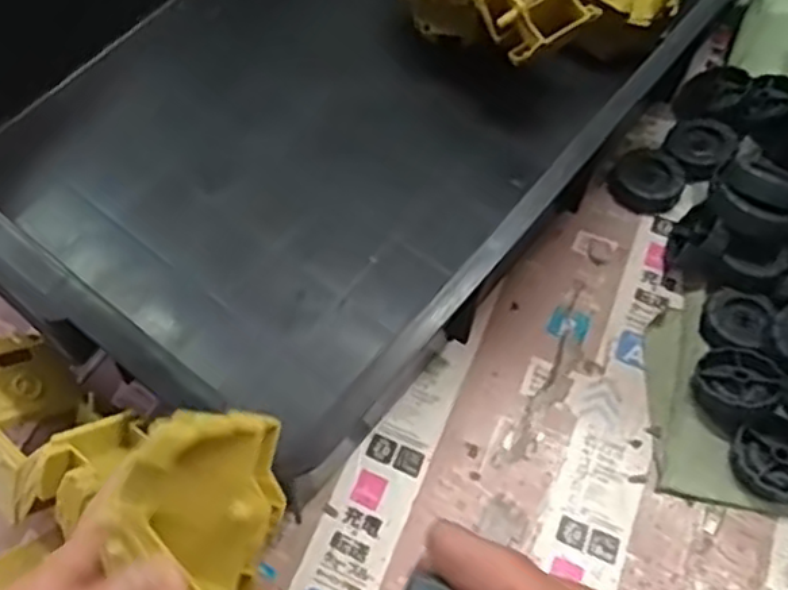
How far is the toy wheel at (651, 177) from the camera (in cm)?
49.3
